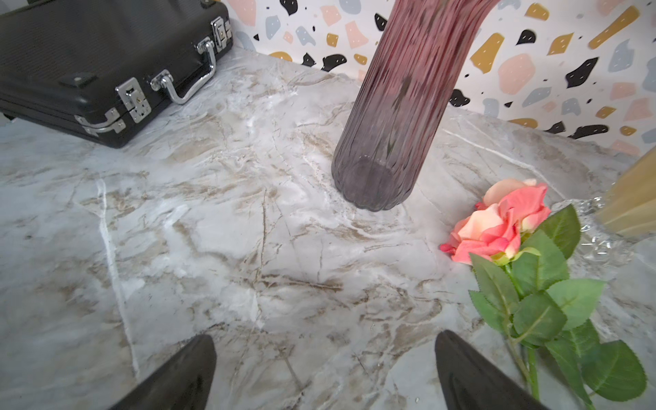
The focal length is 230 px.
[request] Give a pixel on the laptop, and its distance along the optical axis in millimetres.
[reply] I can't answer that: there isn't a laptop in the photo.
[request] Locate a purple vase with one point.
[reply] x=397, y=117
